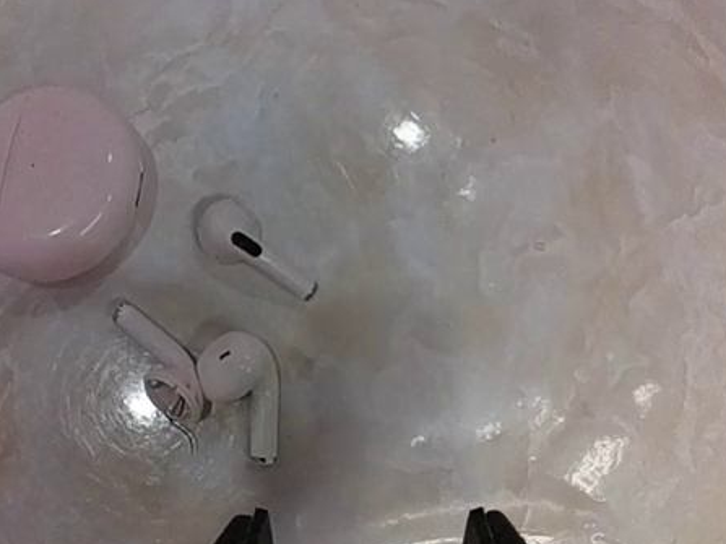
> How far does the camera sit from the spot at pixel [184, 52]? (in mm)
I'd estimate 150 millimeters.
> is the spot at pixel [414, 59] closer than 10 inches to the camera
yep
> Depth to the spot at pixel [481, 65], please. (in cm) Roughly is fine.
Roughly 17 centimeters from the viewpoint.
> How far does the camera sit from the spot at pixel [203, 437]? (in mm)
I'd say 131 millimeters.
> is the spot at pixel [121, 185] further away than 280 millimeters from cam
nope
